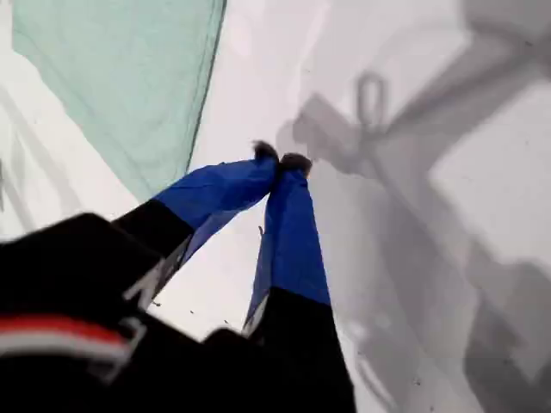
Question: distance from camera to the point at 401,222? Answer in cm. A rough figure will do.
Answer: Close to 16 cm.

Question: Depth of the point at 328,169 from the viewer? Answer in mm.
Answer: Its depth is about 170 mm.

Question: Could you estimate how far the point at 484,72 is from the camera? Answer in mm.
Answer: I'd say 123 mm.

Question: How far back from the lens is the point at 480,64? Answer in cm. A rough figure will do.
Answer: It's roughly 12 cm from the lens.

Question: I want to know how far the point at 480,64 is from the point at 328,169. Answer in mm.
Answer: Around 66 mm, point to point.

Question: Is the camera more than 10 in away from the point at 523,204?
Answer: no

